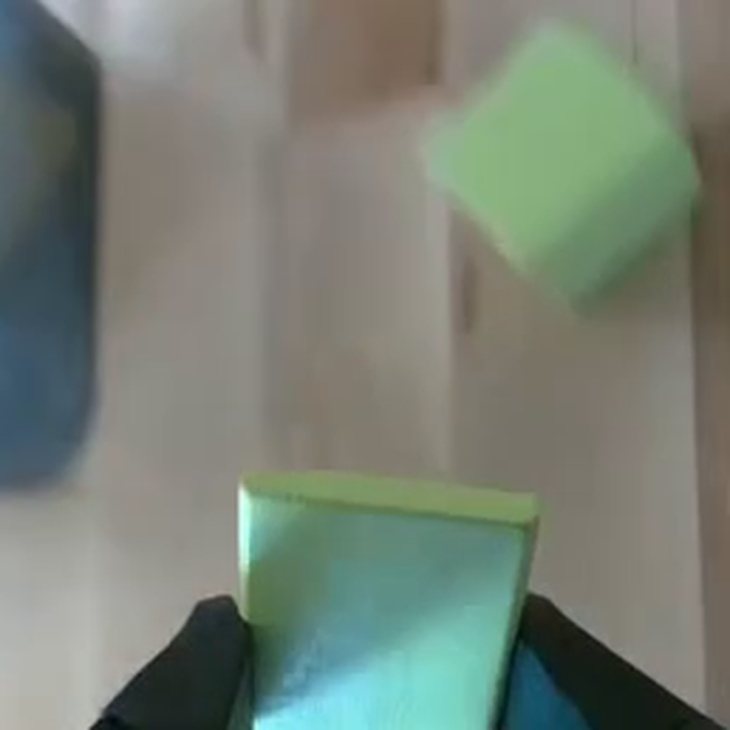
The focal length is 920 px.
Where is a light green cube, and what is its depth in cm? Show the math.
Pixel: (386, 623)
Endpoints: (239, 604), (514, 638)
Apparent size = sqrt((514 - 239)^2 + (638 - 604)^2) = 277 px
Actual size: about 2.8 cm
Distance = focal length * actual size / apparent size = 920 * 2.8 / 277 = 9.3 cm
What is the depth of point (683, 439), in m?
0.157
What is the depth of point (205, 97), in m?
0.219
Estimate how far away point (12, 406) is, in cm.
20.4
